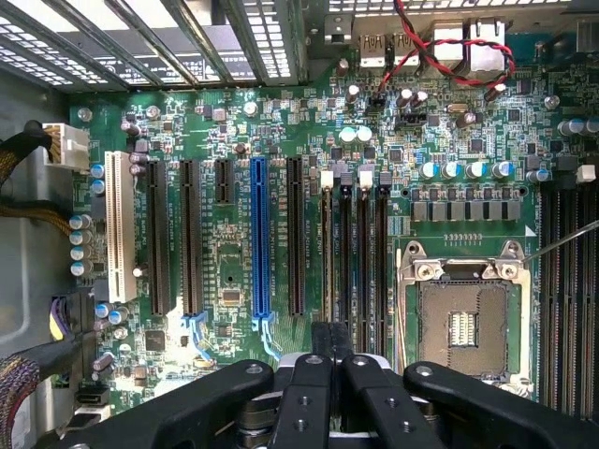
the spot at column 225, row 35 camera distance = 0.213 m
square metal processor socket (x, y) = column 464, row 318
